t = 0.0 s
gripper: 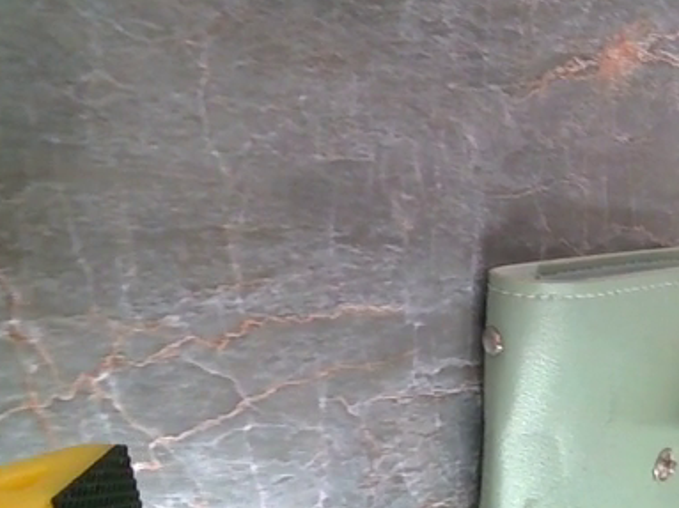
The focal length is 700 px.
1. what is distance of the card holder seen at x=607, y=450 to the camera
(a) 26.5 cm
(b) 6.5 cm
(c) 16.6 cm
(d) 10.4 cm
(c)
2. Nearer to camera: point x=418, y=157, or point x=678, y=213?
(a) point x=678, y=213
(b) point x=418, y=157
(b)
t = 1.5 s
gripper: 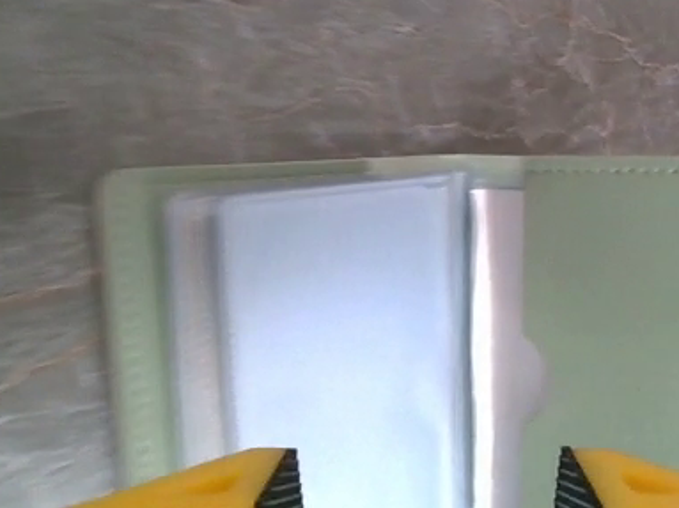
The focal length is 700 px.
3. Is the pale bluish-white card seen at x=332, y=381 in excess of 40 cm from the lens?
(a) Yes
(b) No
(b)
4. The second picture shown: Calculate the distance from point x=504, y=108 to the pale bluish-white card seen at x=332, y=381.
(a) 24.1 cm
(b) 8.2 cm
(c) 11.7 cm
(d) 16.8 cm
(b)
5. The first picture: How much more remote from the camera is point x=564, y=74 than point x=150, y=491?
2.4 cm.
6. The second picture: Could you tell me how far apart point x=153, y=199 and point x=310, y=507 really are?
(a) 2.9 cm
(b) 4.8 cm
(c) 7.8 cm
(c)
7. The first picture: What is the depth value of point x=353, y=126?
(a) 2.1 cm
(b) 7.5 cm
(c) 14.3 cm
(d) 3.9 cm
(c)
